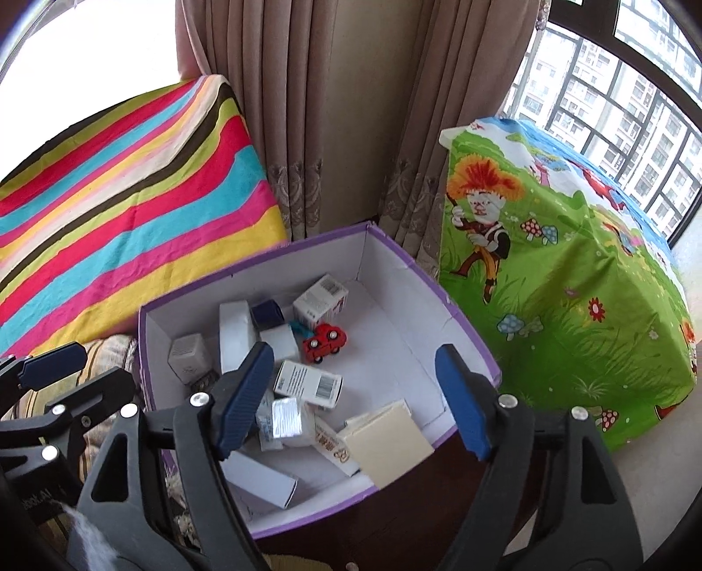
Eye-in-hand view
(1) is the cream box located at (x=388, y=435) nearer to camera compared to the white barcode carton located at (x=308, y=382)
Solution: Yep
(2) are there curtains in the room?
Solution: yes, there are brownish curtains hanging at the back.
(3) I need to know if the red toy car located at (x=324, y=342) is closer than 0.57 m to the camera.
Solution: Yep
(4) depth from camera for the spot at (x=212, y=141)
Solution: 0.36 m
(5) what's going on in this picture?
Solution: a robot gripper is held over an open bin of small boxes and a toy, with colourful cloths, curtains and windows around it.
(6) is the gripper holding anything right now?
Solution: no, its fingers are open with nothing between them.
